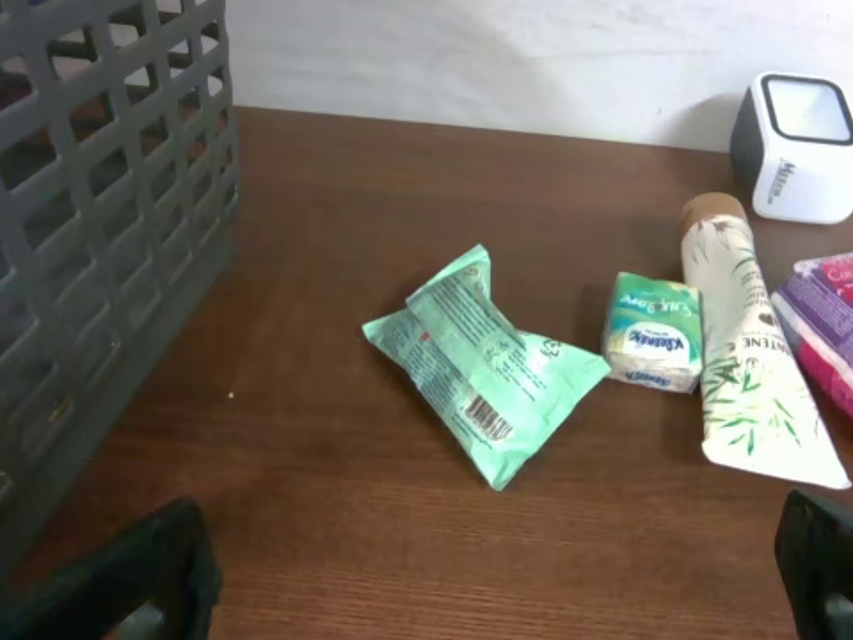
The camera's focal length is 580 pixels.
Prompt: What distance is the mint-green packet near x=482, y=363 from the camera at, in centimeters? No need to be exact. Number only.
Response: 28

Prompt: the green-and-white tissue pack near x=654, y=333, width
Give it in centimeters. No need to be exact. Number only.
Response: 5

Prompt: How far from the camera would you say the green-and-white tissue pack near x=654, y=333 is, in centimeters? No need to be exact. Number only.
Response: 32

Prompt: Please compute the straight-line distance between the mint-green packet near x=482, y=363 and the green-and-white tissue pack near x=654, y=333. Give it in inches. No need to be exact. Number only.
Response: 4

